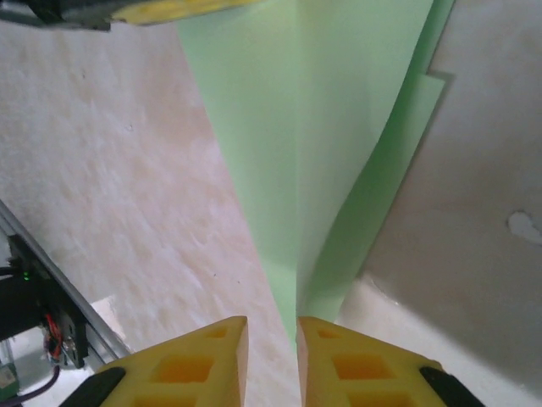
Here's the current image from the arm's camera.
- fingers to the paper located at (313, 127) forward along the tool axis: 3.6 cm
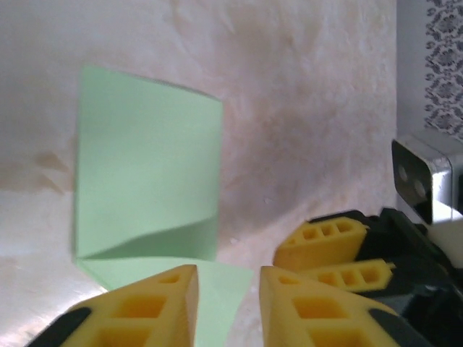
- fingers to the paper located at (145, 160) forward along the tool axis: 8.5 cm
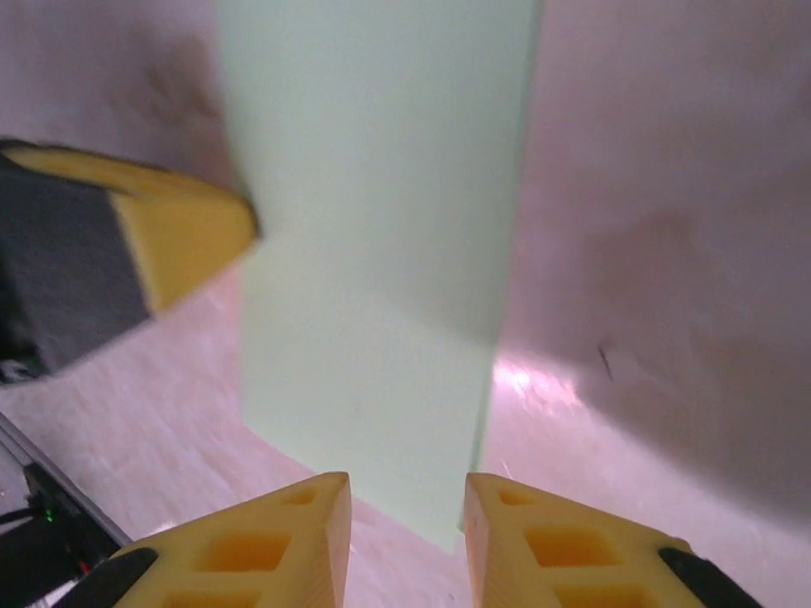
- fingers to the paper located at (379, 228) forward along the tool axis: 5.5 cm
